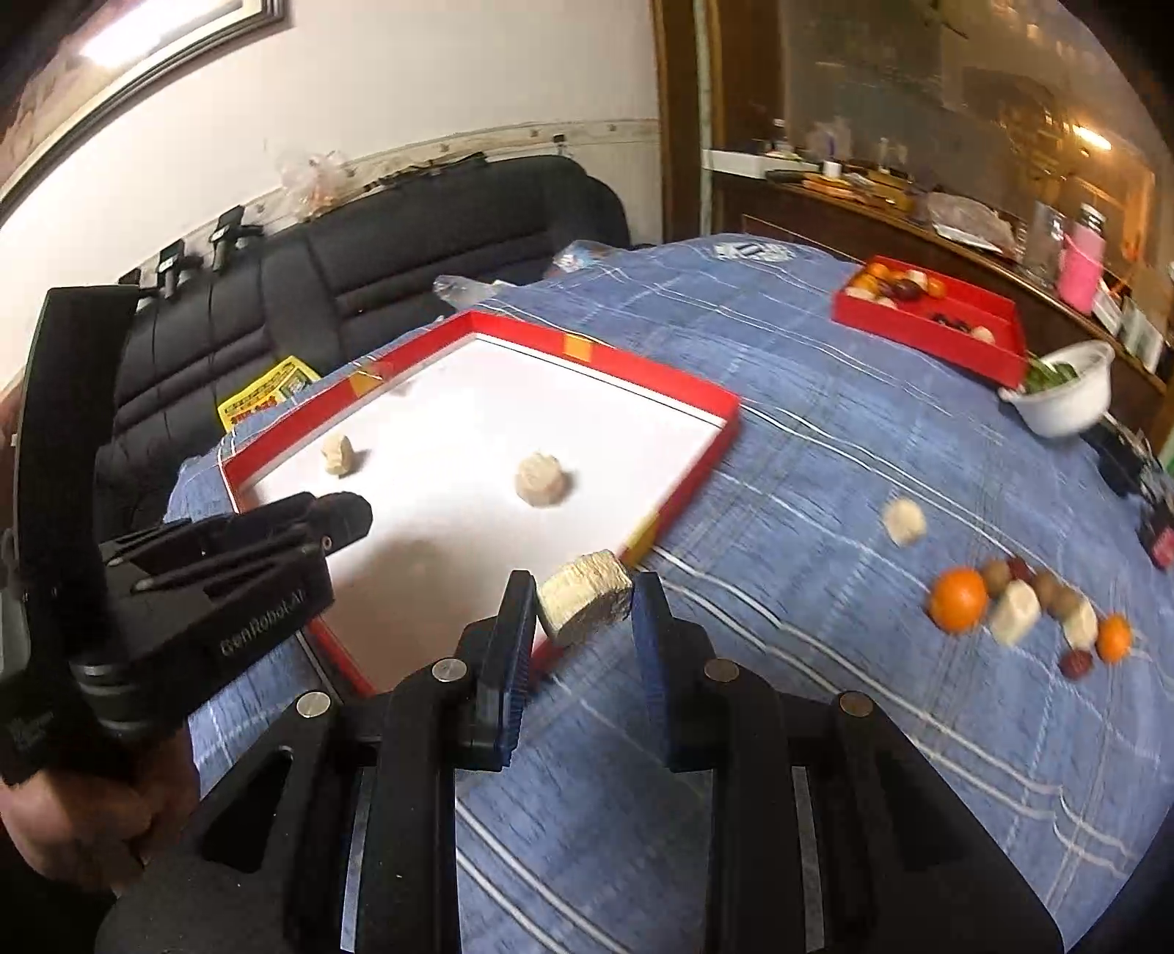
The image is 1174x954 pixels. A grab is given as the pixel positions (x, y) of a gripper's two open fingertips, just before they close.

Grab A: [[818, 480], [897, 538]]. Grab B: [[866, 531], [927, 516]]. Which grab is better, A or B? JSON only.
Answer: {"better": "B", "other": "finger_hits_object"}

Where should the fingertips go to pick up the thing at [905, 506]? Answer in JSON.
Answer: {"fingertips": [[870, 532], [930, 523]]}

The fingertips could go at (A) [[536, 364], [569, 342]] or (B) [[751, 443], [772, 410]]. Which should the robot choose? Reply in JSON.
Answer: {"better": "A", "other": "misses"}

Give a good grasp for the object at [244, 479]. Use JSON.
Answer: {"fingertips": [[656, 467], [732, 500]]}

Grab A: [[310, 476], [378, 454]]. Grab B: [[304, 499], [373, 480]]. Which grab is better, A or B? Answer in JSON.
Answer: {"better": "A", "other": "misses"}

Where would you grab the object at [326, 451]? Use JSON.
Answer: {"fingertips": [[316, 481], [370, 449]]}

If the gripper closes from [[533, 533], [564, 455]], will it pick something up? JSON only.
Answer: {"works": true}

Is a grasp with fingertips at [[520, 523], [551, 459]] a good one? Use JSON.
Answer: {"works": true}

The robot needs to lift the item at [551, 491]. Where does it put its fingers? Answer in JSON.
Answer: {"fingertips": [[499, 497], [582, 483]]}

